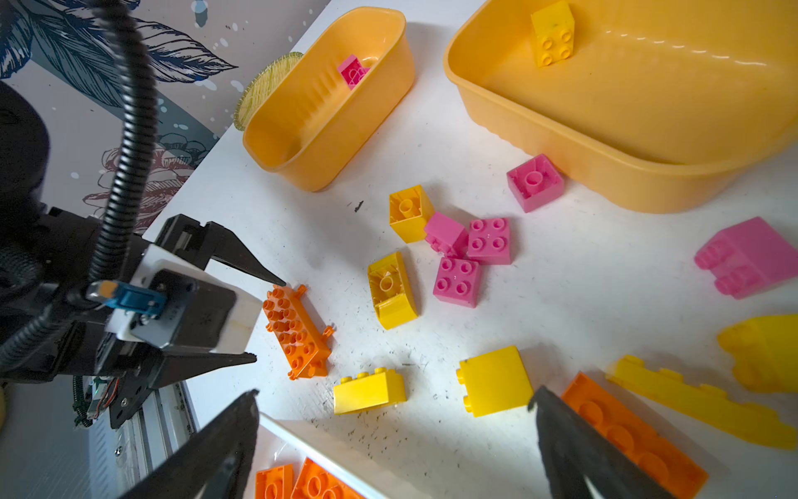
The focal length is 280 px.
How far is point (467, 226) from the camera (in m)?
0.262
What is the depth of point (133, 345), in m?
0.184
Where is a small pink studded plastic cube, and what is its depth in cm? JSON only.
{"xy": [458, 279], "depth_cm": 22.5}
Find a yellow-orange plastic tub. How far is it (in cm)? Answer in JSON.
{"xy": [284, 144], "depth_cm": 43.5}
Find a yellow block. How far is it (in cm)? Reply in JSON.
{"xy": [727, 411], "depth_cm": 13.1}
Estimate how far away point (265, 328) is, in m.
0.312
